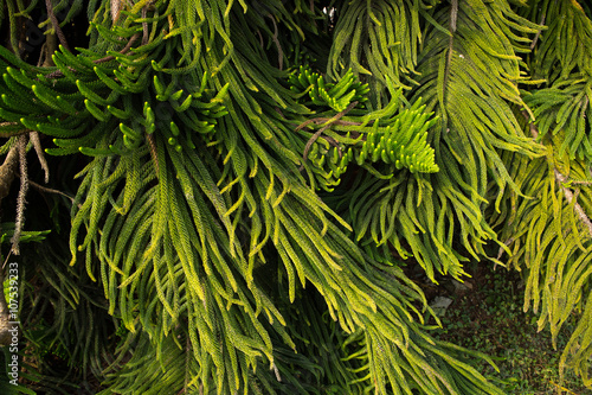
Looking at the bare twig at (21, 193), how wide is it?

1.0 centimeters

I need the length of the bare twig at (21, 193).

17.0 centimeters

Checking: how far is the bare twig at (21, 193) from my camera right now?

68.8 centimeters

